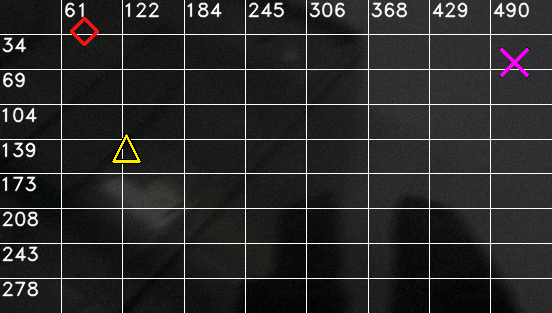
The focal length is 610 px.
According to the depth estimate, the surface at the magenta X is 19.6 centimetres from the camera.
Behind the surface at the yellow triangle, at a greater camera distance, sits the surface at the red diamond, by 2.9 centimetres.
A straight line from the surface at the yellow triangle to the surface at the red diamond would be 5.2 centimetres long.
